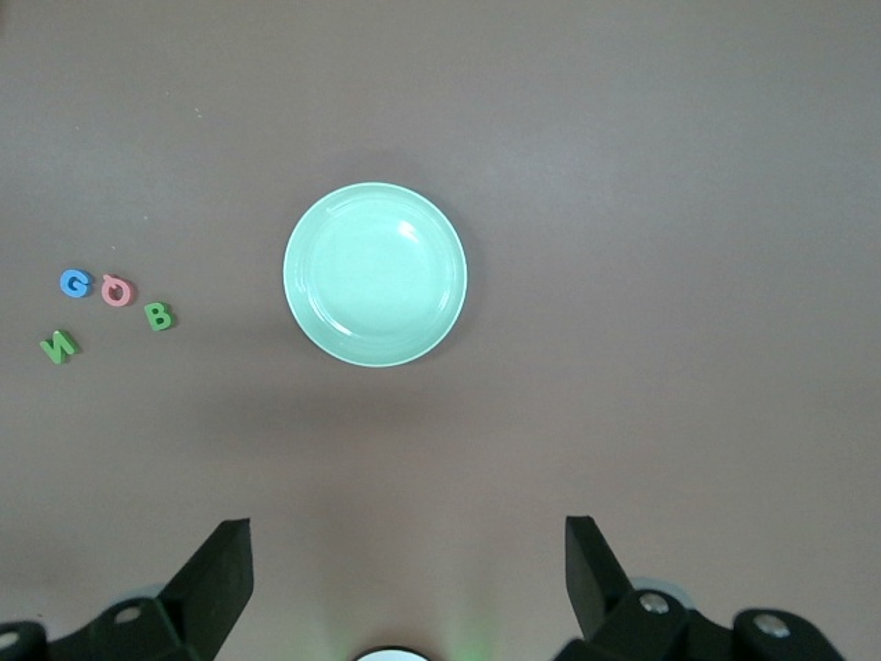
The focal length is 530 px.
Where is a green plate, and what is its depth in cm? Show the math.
Location: (375, 274)
Endpoints: (375, 183), (375, 365)
Span in pixels = 365 − 183 = 182 px
Actual span ≈ 19.7 cm
Distance = focal length × actual span / span in pixels = 530 × 19.7 / 182 = 57.4 cm
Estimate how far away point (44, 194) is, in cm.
59.0
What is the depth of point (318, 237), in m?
0.586
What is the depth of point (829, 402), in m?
0.613
